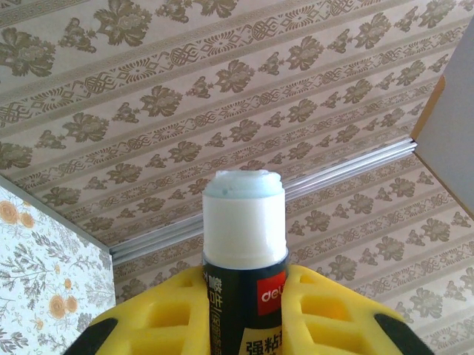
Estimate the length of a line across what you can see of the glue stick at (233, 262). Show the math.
Actual span ≈ 2.3 cm
Edge pixels: (203, 262), (286, 262)
Span in the image = 286 - 203 = 83 px
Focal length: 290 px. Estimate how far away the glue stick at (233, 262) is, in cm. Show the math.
Distance from the camera = focal length · actual span / span in the image = 290 · 2.3 / 83 = 8.0 cm
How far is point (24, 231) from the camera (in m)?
0.48
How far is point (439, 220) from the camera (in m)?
0.77
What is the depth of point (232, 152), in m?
0.67
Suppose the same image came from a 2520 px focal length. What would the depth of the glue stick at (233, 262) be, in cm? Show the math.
Distance from the camera = focal length · actual span / span in the image = 2520 · 2.3 / 83 = 69.8 cm
